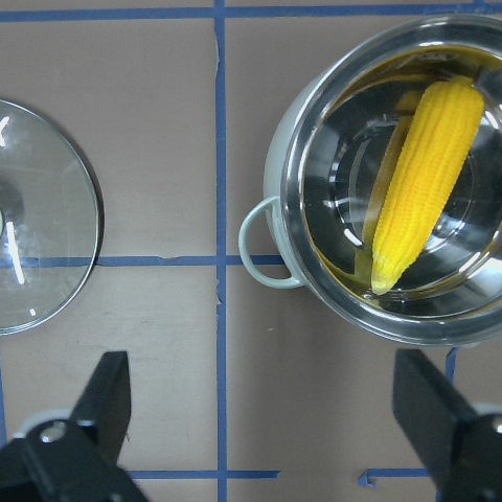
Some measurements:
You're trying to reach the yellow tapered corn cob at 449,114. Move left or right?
right
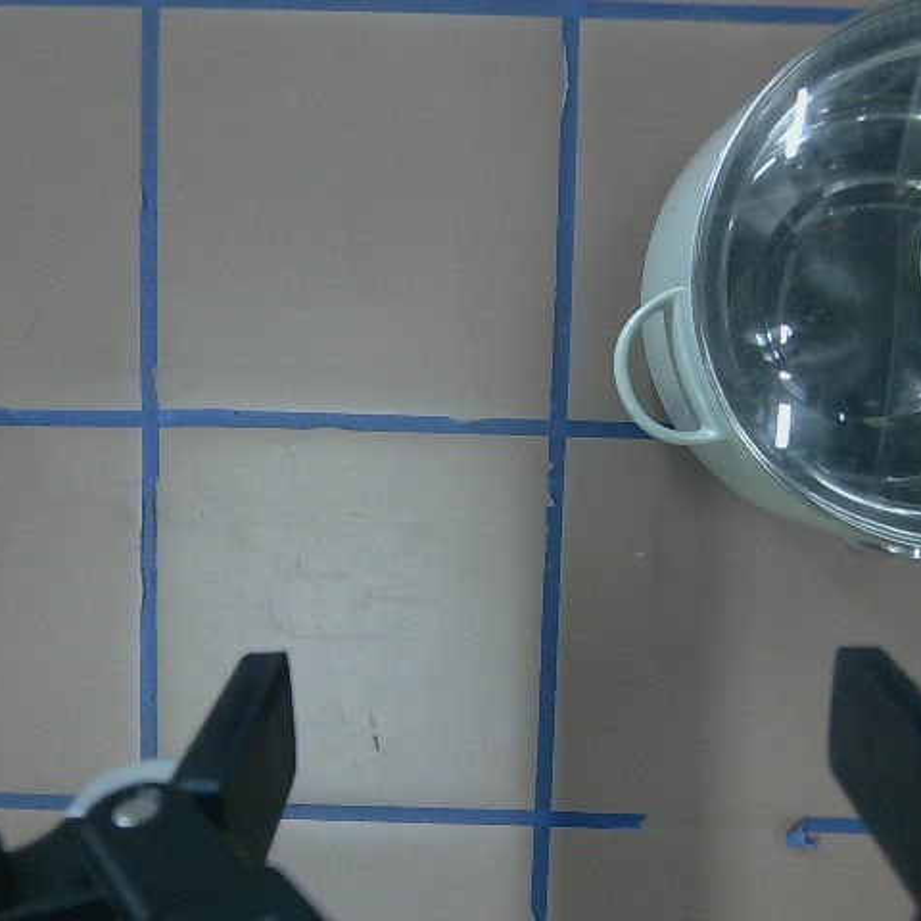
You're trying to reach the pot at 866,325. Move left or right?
right
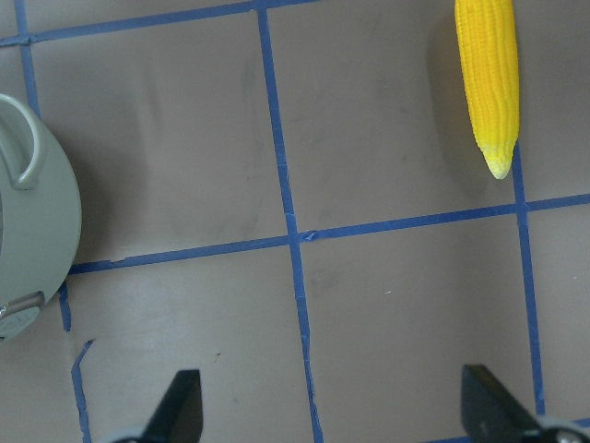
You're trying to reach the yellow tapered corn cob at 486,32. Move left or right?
right
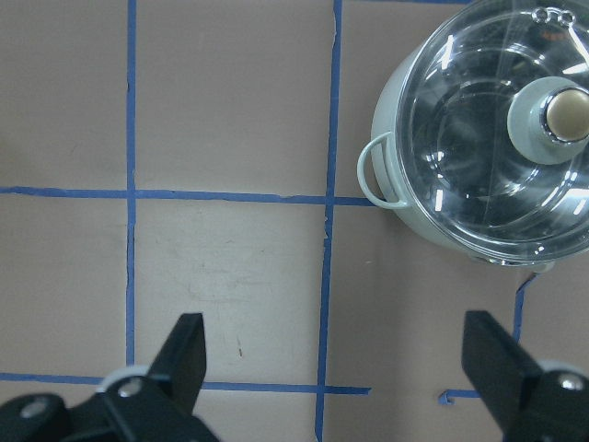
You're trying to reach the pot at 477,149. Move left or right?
right
